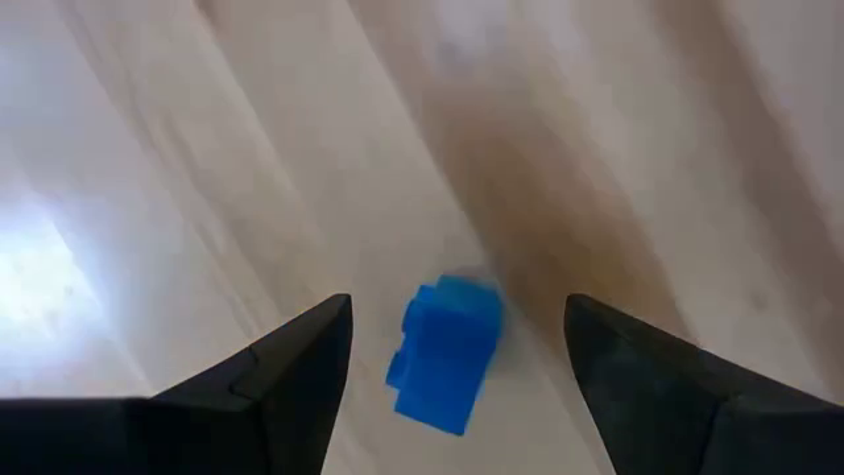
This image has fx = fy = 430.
lateral move to align with the small blue block:
4 mm left
